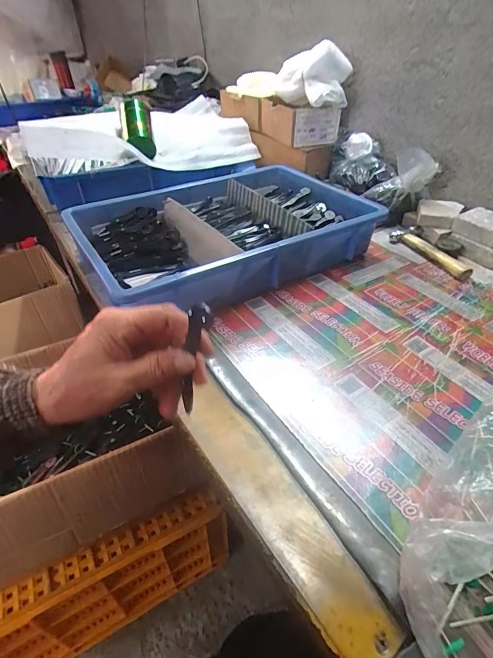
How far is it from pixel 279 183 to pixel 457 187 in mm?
329

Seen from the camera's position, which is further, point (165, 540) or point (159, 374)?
point (165, 540)

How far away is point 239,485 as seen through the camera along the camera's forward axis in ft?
1.007

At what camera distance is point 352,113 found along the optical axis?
77.8cm

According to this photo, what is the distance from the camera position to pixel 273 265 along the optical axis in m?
0.502

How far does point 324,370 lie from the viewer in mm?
409

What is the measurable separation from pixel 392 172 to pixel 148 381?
2.083ft

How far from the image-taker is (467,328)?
0.467 m

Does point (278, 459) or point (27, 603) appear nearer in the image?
point (278, 459)

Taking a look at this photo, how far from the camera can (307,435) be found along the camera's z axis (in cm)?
34.3

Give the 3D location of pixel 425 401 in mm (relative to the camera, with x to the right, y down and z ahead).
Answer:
(184, 75, 376)

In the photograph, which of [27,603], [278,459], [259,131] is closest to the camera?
[278,459]

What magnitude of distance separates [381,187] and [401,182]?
0.118ft

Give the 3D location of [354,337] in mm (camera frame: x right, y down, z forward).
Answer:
(133, 10, 450)

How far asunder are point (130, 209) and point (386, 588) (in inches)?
24.09

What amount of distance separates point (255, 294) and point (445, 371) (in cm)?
25.9

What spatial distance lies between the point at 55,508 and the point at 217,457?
0.964 ft

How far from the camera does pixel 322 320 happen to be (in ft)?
1.564

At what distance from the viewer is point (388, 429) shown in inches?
13.80

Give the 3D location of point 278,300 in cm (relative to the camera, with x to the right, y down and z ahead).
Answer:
(4.6, -4.1, 51.5)

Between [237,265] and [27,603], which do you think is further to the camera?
[27,603]

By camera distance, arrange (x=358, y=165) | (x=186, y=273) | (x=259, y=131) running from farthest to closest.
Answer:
(x=259, y=131) → (x=358, y=165) → (x=186, y=273)

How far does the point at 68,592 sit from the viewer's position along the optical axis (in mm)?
582
